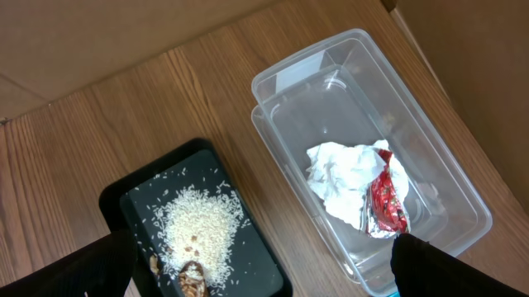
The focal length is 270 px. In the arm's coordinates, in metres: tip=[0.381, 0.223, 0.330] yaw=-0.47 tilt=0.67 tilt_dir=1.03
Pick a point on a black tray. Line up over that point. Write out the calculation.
Black tray: pixel (133, 193)
Going straight down, the gripper lands at: (253, 215)
Offset right in the image ≈ -0.191 m
Offset up in the image ≈ 0.031 m
Image right, in the arm's axes = (cos(yaw), sin(yaw)) = (cos(-0.47), sin(-0.47)) = (0.892, -0.453)
Image up, in the arm's axes = (-sin(yaw), cos(yaw)) = (0.453, 0.892)
Move = offset right × image right + offset up × image up = -0.191 × (0.892, -0.453) + 0.031 × (0.453, 0.892) = (-0.156, 0.114) m
Target = tip + move = (0.381, 0.223) + (-0.156, 0.114) = (0.225, 0.337) m
Length of the move = √((-0.156)² + 0.114²) = 0.193 m
Lined up to begin with (within 0.02 m)? 0.193 ≥ 0.02, so no
